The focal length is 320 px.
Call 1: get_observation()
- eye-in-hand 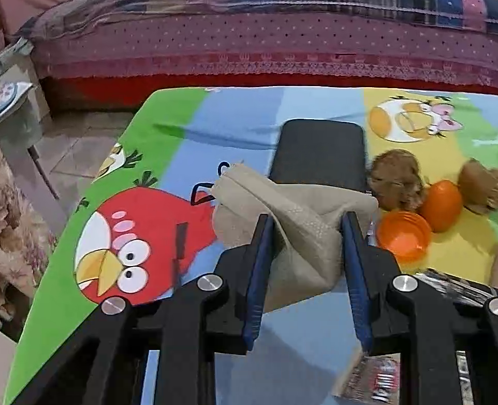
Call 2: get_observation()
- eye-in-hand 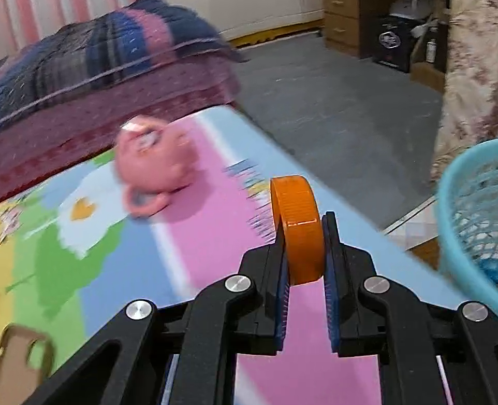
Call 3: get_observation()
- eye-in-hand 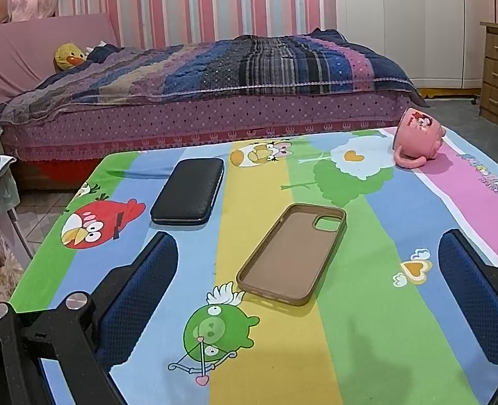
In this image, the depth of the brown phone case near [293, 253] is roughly thirty-four centimetres.
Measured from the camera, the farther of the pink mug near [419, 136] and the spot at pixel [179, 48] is the spot at pixel [179, 48].
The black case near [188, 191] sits forty-four centimetres from the camera.
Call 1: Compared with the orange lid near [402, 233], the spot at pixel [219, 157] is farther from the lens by nine centimetres.
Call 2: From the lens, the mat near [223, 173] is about thirty-five centimetres away.
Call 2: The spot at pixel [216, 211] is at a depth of thirty-one centimetres.
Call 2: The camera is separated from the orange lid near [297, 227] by nine centimetres.
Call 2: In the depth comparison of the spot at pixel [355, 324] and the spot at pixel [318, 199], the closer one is the spot at pixel [355, 324].
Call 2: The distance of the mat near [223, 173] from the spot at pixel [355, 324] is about twenty-nine centimetres.
